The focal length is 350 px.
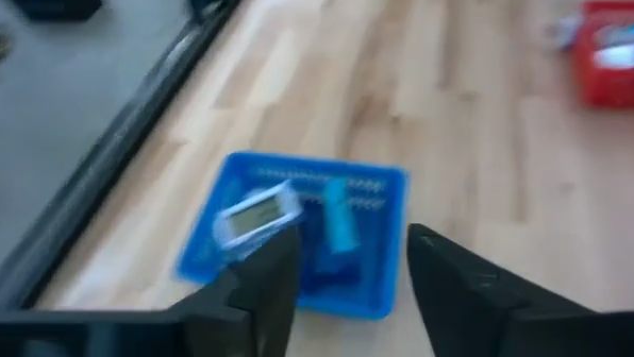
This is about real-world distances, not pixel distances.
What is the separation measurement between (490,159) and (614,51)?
147mm

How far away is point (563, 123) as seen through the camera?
33.6 centimetres

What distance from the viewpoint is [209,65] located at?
18.60 inches

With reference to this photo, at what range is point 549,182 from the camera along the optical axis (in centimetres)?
30.5

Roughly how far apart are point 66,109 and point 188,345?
7.288ft

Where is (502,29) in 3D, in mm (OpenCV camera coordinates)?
(235, -189, 427)

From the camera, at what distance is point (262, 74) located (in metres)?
0.45

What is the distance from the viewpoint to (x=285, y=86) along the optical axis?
0.43 metres

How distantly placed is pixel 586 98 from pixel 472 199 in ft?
0.56

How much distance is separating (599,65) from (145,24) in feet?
7.99

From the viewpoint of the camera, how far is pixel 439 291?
82 millimetres

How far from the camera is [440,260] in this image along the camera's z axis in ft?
0.27

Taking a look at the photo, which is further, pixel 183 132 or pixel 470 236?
pixel 183 132

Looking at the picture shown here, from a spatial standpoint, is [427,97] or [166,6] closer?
[427,97]

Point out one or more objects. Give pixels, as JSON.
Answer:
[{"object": "blue tray", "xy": [301, 238]}]

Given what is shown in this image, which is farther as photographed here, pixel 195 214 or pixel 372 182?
pixel 195 214

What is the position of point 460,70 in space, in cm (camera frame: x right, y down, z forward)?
(16.7, -12.6, 39.7)

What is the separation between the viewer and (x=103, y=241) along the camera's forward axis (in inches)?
13.36
